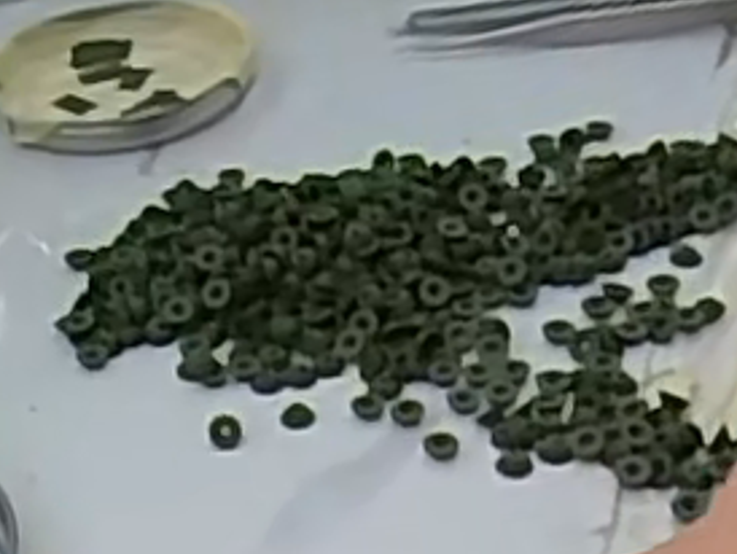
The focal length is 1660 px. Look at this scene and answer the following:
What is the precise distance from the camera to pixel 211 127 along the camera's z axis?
0.464 meters

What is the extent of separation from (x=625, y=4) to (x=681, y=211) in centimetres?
11.5

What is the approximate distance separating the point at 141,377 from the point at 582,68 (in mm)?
181

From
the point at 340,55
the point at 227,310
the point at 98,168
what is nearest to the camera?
the point at 227,310

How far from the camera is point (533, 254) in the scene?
397mm

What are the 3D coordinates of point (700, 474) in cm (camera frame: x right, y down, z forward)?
(6.5, 3.9, 33.2)

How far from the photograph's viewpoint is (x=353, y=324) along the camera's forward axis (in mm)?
374

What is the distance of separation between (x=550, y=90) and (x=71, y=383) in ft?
0.599

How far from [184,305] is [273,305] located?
2.1cm

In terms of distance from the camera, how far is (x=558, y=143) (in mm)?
442

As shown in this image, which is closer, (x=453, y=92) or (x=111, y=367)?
(x=111, y=367)

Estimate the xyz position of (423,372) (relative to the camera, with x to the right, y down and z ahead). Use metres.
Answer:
(0.012, 0.021, 0.365)

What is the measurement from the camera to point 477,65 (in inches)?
19.48

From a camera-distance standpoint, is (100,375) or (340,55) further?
(340,55)

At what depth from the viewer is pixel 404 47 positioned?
50.7cm

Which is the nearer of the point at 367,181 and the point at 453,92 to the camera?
the point at 367,181

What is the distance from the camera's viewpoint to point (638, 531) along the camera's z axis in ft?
1.068

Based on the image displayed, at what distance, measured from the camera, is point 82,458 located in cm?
35.0

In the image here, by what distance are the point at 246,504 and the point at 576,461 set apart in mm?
67

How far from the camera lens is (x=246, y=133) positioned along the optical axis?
46.5 centimetres

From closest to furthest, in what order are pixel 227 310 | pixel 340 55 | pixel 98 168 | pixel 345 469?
pixel 345 469, pixel 227 310, pixel 98 168, pixel 340 55

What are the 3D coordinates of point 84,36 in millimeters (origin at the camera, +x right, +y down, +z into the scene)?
(-89, -75, 515)

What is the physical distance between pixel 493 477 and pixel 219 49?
20.1 centimetres
